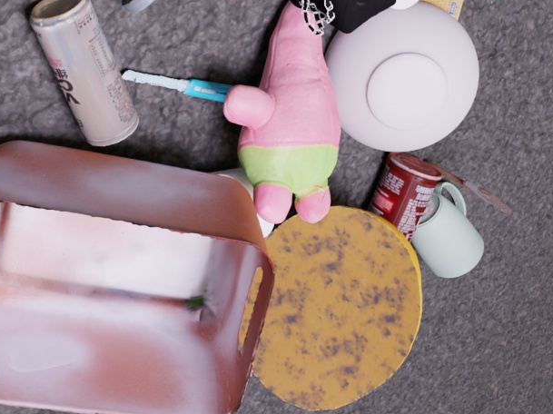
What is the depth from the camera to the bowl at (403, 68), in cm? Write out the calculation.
Edges: (326, 65), (479, 65)
Real span parallel to the image plane ≈ 16.7 cm
Apparent span = 479 - 326 = 153 px
Focal length ≈ 830 px
Depth = focal length * real span / apparent span = 830 * 16.7 / 153 = 90.6 cm
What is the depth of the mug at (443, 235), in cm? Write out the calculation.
Edges: (436, 185), (474, 268)
Real span parallel to the image plane ≈ 12.3 cm
Apparent span = sqrt((474 - 436)^2 + (268 - 185)^2) = 91 px
Depth = focal length * real span / apparent span = 830 * 12.3 / 91 = 112.2 cm
